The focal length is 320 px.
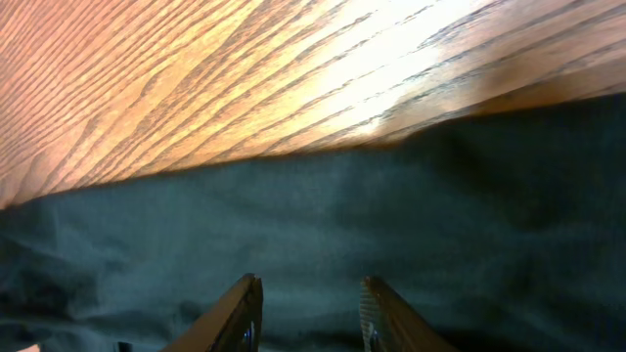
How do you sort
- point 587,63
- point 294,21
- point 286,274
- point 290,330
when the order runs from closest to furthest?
point 587,63 → point 294,21 → point 286,274 → point 290,330

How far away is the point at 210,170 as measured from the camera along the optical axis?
19.0cm

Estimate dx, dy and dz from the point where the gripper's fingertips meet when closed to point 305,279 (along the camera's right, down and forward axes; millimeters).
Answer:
(-2, 28, 95)

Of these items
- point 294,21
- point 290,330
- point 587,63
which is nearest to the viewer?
point 587,63

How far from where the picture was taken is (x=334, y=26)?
132 mm

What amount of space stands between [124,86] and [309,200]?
13.6cm

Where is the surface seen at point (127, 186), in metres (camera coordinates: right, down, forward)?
(-0.133, 0.008, 0.230)

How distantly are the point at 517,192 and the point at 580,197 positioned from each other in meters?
0.020

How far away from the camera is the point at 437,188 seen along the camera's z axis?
5.43 inches

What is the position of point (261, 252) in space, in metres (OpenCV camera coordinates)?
(-0.030, 0.049, 0.198)

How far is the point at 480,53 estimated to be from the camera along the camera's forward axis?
11.4 centimetres

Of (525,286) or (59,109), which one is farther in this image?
(59,109)

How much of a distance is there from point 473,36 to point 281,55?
0.261 ft

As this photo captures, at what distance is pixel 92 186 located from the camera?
9.92 inches

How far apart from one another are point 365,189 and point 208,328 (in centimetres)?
10.5

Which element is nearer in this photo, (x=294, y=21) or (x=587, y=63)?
(x=587, y=63)

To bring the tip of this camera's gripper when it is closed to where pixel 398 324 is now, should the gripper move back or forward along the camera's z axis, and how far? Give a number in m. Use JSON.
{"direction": "back", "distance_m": 0.032}

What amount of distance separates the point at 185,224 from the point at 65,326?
0.694 feet

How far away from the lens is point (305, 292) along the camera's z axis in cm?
19.4

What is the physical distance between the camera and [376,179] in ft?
0.487

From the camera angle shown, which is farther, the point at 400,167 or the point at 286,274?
the point at 286,274

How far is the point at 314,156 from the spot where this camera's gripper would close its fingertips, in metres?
0.077

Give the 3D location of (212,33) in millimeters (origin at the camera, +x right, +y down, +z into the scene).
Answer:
(-48, -70, 157)

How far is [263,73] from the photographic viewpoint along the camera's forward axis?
0.502 feet

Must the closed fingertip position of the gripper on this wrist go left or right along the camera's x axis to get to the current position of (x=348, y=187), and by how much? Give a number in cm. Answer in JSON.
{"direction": "right", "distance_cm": 1.9}

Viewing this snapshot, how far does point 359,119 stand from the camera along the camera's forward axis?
14.2 cm
